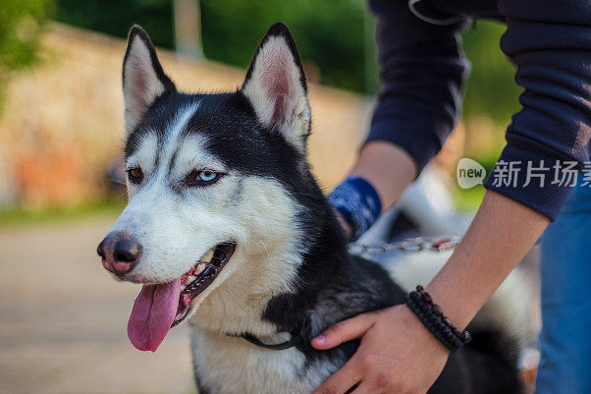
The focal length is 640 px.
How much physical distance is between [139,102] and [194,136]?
0.47 meters

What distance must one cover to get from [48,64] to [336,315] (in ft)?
40.1

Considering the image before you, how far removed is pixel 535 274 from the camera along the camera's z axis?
3211 millimetres

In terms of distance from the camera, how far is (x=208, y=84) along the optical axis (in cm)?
1972

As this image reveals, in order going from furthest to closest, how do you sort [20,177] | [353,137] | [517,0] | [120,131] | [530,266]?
[353,137] > [120,131] > [20,177] > [530,266] > [517,0]

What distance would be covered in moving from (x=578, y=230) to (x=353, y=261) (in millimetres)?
718

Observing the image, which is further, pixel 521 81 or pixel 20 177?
pixel 20 177

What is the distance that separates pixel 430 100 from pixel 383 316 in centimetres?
96

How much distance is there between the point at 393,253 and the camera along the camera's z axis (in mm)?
2460

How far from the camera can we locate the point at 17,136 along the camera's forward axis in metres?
13.1

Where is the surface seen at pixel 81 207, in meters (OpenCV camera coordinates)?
(-4.84, 0.24, 14.34)

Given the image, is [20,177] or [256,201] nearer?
[256,201]

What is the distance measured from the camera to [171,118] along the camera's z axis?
2060 millimetres

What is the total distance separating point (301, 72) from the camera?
6.23 feet

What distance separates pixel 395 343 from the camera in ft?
5.35

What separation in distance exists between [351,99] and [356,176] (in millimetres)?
27896

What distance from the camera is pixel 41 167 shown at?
13.5 m

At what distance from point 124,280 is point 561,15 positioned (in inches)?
48.7

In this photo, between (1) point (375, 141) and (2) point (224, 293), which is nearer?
(2) point (224, 293)

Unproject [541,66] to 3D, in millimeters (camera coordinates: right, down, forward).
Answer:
(583, -310, 1510)

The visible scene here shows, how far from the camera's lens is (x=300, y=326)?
1854mm

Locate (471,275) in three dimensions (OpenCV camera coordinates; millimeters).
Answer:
(445, 198, 1628)

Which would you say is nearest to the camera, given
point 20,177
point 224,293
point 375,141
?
point 224,293
